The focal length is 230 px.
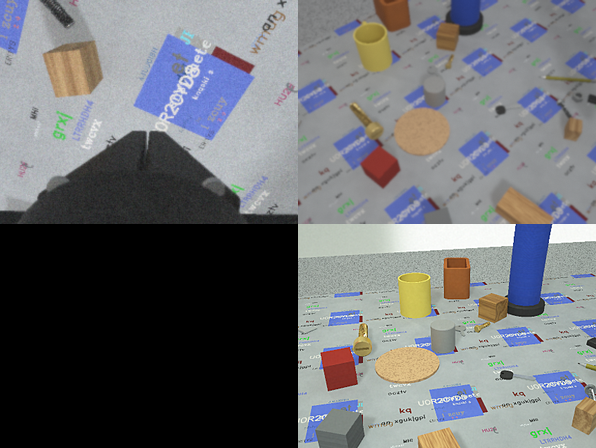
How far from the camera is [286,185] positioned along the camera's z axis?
0.20m

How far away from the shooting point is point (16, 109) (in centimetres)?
18.5

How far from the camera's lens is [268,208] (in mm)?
212

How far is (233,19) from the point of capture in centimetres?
14.2

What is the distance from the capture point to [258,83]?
0.525 feet

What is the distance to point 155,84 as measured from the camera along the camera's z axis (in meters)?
0.17

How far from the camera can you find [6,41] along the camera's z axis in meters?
0.16

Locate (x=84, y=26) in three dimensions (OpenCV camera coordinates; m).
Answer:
(-0.042, -0.057, 0.152)

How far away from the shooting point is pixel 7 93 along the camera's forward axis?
180 mm

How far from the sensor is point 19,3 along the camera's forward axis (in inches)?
5.86

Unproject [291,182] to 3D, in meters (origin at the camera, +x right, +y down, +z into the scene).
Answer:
(0.121, 0.058, 0.197)
